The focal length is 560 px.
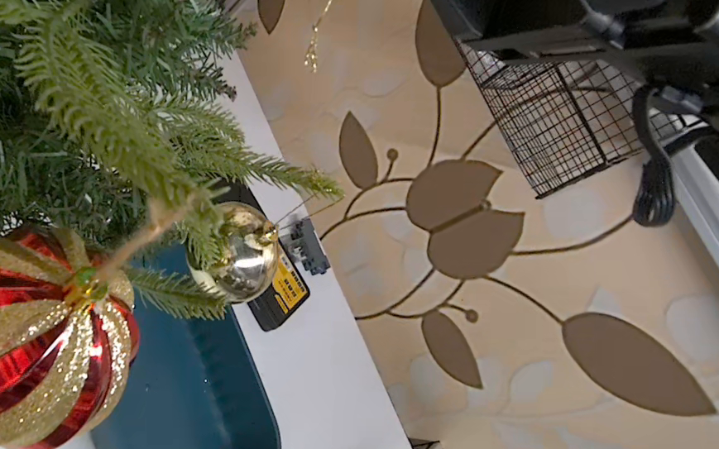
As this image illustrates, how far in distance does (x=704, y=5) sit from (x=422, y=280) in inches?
25.78

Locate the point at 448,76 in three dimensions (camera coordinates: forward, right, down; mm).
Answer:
(776, 109, -185)

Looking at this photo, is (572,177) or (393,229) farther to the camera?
(393,229)

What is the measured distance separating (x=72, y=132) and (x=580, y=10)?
0.177 metres

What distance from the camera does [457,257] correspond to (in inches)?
31.82

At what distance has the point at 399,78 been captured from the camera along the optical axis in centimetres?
80.8

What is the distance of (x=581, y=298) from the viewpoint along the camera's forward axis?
74.4cm

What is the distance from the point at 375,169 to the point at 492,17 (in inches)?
23.30

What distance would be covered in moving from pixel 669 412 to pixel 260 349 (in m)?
0.454

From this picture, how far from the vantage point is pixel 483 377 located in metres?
0.817

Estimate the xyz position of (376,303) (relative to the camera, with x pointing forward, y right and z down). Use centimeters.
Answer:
(87.7, 1.6, 11.1)

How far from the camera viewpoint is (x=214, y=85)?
29.6 cm

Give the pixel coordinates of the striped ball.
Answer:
[27,339]

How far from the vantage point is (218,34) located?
0.954 feet

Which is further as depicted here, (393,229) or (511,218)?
(393,229)

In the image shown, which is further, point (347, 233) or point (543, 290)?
point (347, 233)

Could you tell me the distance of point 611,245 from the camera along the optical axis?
71.9 cm

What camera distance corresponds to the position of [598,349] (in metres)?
0.745
